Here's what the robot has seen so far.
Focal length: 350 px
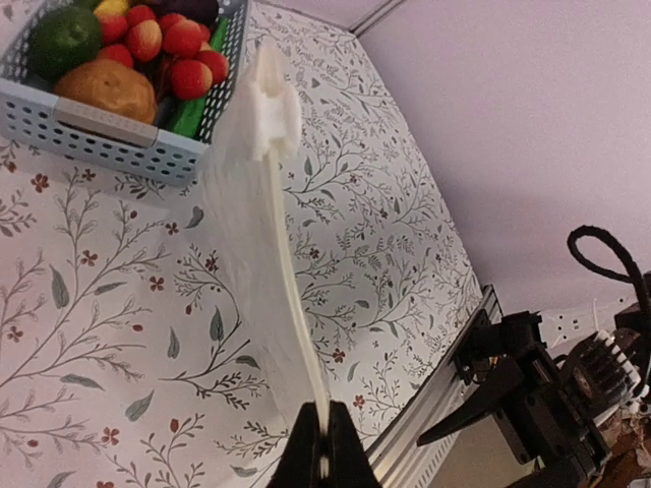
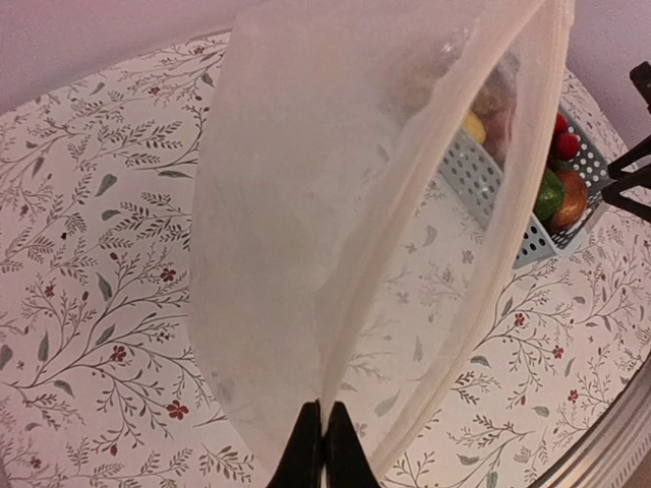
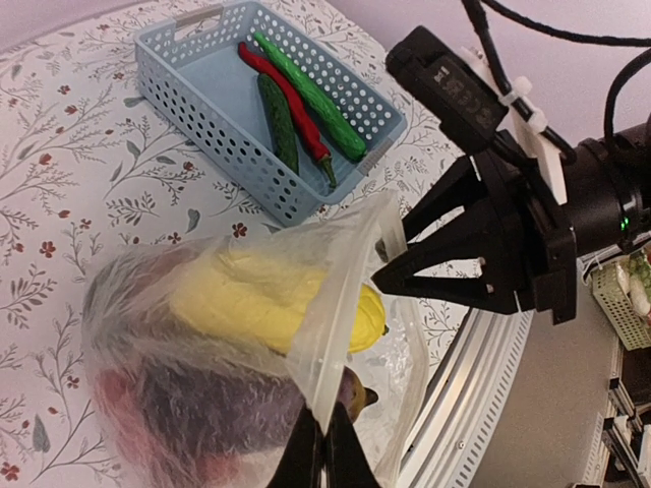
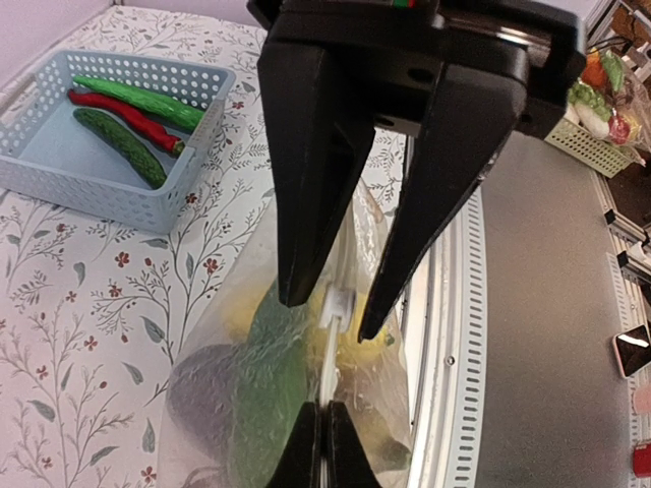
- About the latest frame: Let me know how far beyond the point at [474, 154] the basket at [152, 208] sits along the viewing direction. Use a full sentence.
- The depth of the basket at [152, 208] exceeds that of the point at [474, 154] by 22.3 centimeters.
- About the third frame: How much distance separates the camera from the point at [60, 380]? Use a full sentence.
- The distance from the camera to the point at [60, 380] is 21.8 centimeters.
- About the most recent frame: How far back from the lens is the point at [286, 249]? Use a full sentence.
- The picture puts the point at [286, 249] at a depth of 10.0 centimeters.
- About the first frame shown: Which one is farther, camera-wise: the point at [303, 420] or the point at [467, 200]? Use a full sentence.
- Between the point at [303, 420] and the point at [467, 200], the object deeper in the scene is the point at [467, 200].
